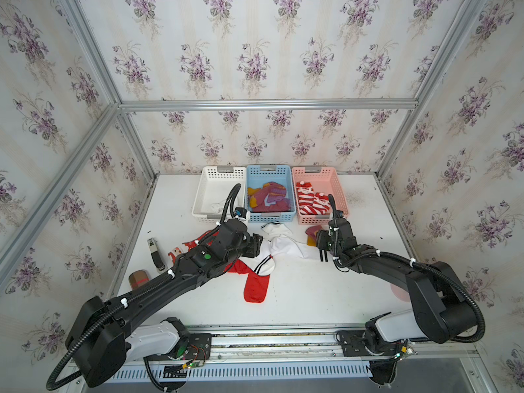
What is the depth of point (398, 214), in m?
1.13
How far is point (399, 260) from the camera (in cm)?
55.5
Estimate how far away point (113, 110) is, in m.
0.89
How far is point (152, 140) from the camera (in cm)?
110.3
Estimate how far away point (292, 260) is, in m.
0.93
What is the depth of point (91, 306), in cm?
41.2
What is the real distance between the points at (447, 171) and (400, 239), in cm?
31.2
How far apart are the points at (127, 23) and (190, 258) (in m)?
0.77
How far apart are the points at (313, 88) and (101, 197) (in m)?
0.91
